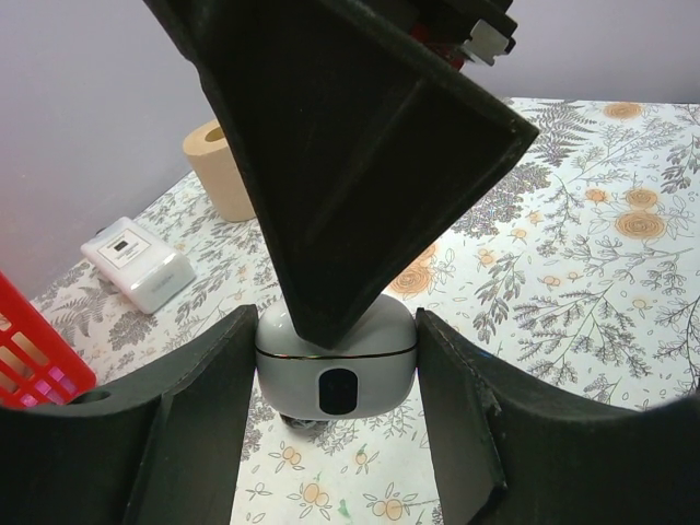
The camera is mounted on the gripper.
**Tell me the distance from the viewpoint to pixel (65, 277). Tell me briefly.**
604 millimeters or so.

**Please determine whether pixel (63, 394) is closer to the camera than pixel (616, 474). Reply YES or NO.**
NO

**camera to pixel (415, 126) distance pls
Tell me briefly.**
It's about 85 millimeters away.

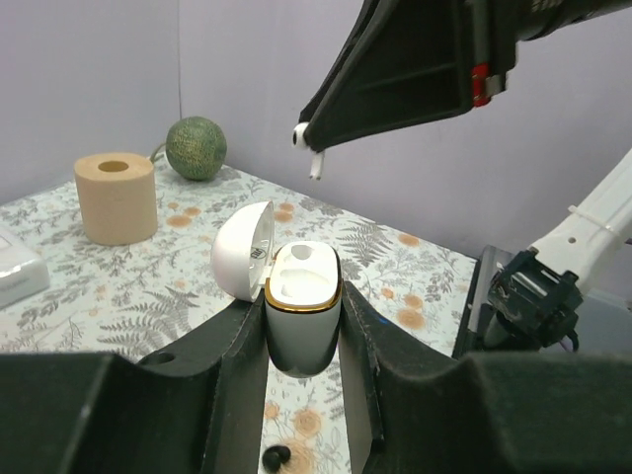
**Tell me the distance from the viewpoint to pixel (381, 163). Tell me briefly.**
758 millimeters or so.

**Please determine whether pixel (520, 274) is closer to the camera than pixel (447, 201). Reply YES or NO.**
YES

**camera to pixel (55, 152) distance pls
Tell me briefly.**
It's about 699 millimeters away.

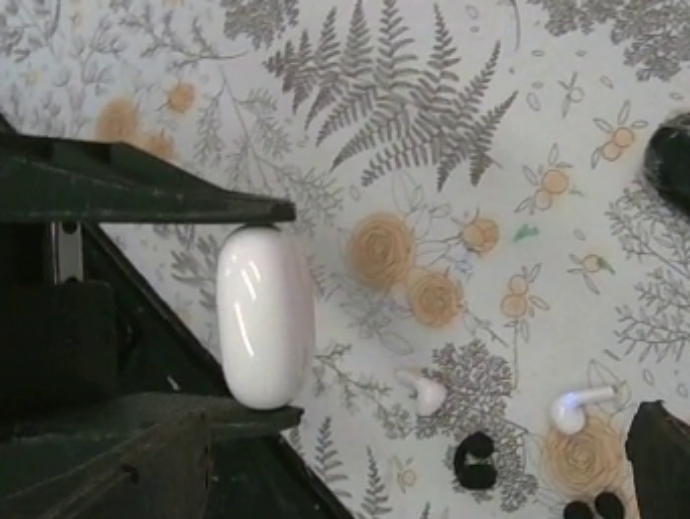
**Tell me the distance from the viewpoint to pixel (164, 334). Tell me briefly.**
496 millimeters or so.

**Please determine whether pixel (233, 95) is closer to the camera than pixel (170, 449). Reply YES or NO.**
NO

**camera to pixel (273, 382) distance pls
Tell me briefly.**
It's about 221 millimeters away.

